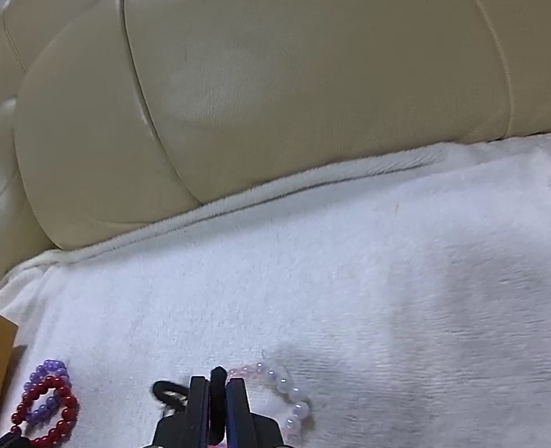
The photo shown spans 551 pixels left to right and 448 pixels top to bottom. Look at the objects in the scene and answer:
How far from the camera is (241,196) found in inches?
10.60

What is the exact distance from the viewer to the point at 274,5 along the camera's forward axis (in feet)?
0.739

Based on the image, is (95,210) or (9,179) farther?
(9,179)

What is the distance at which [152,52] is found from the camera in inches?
9.83

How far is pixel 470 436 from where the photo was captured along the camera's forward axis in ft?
0.347

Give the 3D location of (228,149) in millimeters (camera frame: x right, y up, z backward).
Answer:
(-34, 57, -258)

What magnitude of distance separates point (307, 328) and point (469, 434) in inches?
3.79

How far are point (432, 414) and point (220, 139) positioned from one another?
0.222 meters

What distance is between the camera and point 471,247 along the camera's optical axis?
17.1 centimetres

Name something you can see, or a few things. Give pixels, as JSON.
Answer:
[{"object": "black looped hair tie", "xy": [218, 389]}]

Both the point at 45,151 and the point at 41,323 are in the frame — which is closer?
the point at 41,323

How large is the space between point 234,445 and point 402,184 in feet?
0.655

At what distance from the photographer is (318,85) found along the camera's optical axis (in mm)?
235

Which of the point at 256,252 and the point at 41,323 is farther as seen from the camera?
the point at 41,323

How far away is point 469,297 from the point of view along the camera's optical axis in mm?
151

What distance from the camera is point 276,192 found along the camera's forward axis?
0.263 meters

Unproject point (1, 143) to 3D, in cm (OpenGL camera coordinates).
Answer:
(-37.1, 13.7, -37.3)

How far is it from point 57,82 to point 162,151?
17.0 cm
